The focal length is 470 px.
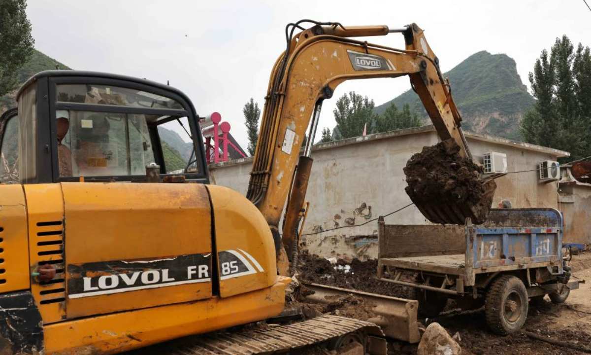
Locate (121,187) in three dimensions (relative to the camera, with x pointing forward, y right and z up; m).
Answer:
(3.04, -1.12, -0.06)

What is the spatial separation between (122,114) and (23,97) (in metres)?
0.75

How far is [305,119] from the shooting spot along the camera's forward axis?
194 inches

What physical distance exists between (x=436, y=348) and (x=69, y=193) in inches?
145

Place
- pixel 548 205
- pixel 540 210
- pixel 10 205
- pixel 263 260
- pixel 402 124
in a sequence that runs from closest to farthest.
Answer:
pixel 10 205 < pixel 263 260 < pixel 540 210 < pixel 548 205 < pixel 402 124

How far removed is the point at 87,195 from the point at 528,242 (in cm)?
643

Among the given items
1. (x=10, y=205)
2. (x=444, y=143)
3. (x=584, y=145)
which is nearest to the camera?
(x=10, y=205)

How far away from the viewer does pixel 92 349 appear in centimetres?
278

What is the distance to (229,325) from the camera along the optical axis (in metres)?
3.40

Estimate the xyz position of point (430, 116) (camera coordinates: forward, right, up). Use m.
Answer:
(6.89, 1.97, 0.89)

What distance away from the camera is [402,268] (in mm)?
7078

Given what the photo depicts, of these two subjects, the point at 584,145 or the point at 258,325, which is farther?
the point at 584,145

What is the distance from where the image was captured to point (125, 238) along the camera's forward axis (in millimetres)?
2920

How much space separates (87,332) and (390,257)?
5497 millimetres

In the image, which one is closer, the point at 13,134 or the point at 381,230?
the point at 13,134

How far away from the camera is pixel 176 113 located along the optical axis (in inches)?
145

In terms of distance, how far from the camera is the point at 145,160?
362 cm

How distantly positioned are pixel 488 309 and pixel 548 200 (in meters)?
10.4

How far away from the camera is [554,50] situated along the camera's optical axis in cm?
2692

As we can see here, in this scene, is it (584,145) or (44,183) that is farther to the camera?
(584,145)

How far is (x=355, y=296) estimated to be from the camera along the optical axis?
17.8 feet

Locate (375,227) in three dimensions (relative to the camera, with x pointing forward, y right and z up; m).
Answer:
(11.66, 1.97, -1.23)

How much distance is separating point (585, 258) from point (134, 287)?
1521 centimetres
